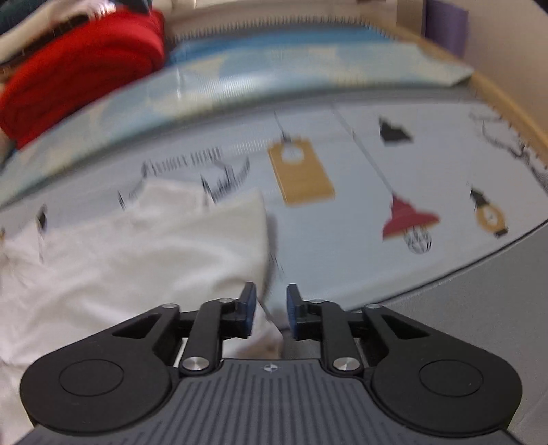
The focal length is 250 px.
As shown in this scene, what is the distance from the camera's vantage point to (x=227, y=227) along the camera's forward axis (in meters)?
0.241

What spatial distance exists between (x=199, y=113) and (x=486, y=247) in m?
0.458

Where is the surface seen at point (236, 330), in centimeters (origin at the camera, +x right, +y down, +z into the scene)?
(-1.3, 3.8, 9.1)

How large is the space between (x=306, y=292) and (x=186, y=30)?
1.080 m

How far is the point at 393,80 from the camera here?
418 millimetres

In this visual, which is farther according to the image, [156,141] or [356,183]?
[156,141]

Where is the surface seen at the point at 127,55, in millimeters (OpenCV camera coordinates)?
(-345, -416, 433)

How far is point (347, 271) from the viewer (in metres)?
0.218

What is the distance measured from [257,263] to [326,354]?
0.159 m

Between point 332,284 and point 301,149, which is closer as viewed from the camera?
point 332,284

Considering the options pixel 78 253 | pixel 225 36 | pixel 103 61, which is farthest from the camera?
pixel 225 36

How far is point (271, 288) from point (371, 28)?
1.076 metres

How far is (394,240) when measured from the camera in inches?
9.09

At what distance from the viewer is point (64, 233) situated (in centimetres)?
27.5

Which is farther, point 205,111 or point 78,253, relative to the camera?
point 205,111

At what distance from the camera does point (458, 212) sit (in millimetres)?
240

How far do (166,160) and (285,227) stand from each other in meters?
0.205

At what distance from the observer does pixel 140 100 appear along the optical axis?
45.2 cm

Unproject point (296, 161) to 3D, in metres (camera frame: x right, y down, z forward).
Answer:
(0.029, -0.083, 0.303)

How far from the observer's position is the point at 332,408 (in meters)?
0.043

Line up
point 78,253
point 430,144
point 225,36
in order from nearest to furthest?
point 78,253
point 430,144
point 225,36

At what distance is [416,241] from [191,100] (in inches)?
16.45

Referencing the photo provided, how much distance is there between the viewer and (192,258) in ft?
0.741
